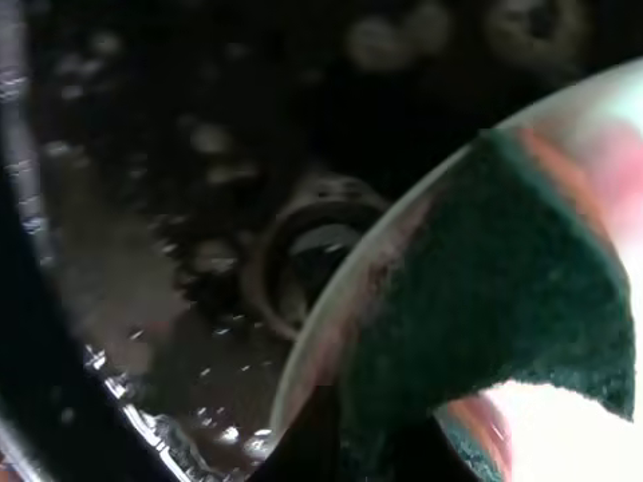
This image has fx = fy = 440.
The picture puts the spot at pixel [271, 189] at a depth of 88 mm.
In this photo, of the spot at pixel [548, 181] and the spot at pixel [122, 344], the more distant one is the spot at pixel [122, 344].
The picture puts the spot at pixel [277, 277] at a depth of 92 mm.
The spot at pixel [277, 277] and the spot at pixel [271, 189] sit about 18 mm from each other.
